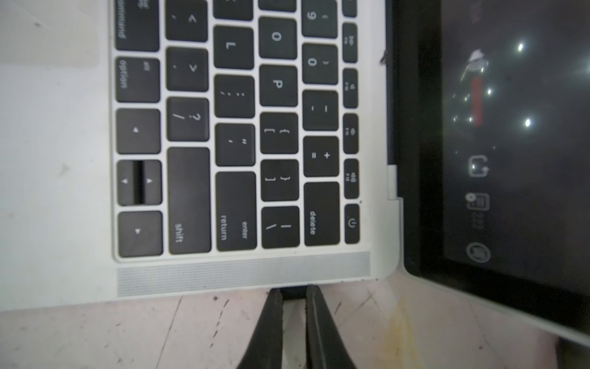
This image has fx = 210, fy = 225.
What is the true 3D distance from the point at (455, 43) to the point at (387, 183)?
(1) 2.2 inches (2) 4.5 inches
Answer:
1
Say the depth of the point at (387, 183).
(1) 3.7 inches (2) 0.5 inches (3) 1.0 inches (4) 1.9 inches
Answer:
1
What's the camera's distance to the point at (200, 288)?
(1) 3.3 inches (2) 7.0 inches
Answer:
1
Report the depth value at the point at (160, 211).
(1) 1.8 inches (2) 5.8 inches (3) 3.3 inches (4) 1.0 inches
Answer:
3
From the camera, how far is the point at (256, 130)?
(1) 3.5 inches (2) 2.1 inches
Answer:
1
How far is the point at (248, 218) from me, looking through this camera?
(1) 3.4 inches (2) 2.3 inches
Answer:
1
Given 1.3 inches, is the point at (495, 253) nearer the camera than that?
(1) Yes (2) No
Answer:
2
